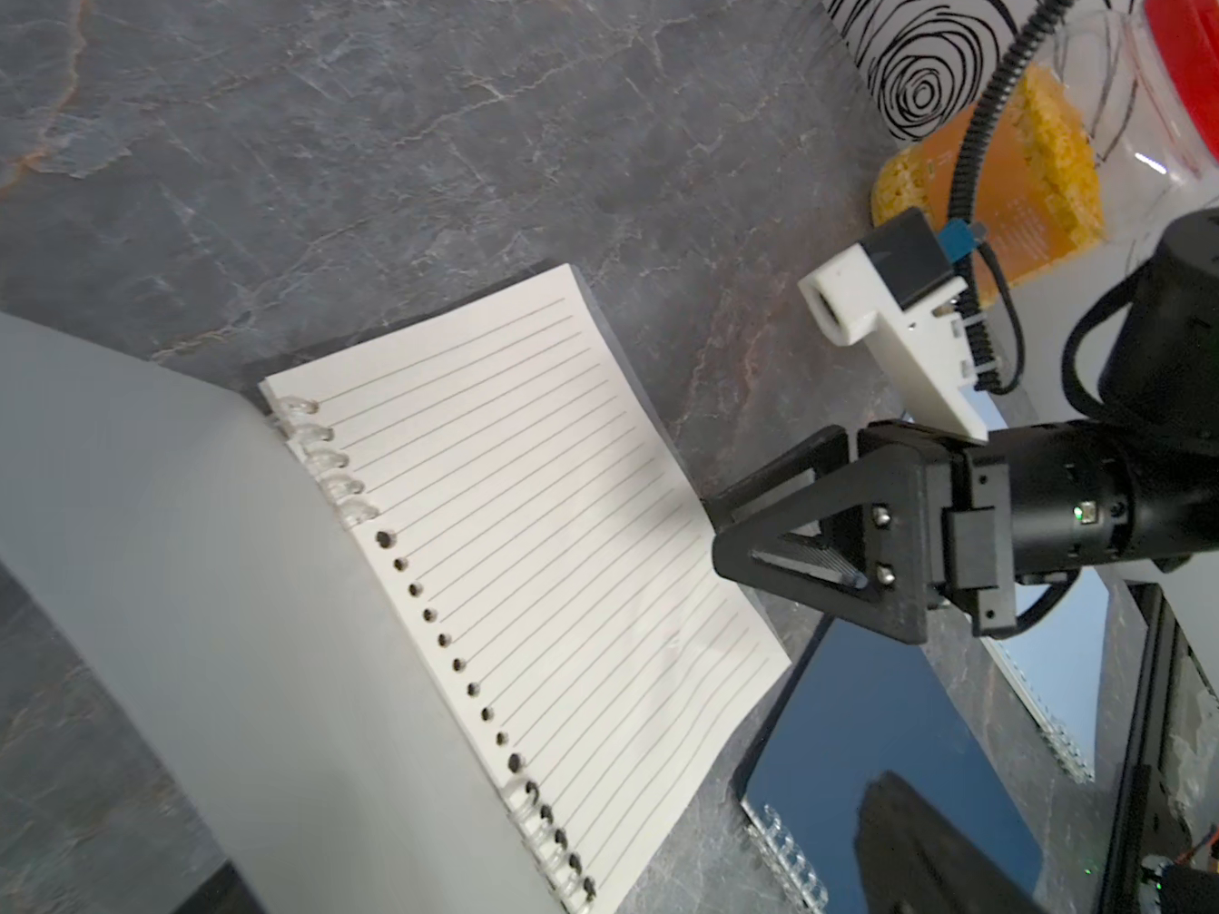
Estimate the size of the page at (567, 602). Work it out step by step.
Physical size ≈ 21.1 cm
Edges: (413, 326), (682, 808)
Apparent size = √((682 − 413)² + (808 − 326)²) = 552 px
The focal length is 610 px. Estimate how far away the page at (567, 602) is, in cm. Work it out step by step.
Depth = focal length × physical size ÷ apparent size = 610 × 21.1 ÷ 552 = 23.3 cm
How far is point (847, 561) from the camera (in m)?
0.244
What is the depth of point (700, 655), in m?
0.274
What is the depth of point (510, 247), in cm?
27.8
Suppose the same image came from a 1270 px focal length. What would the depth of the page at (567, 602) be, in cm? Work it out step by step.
Depth = focal length × physical size ÷ apparent size = 1270 × 21.1 ÷ 552 = 48.5 cm
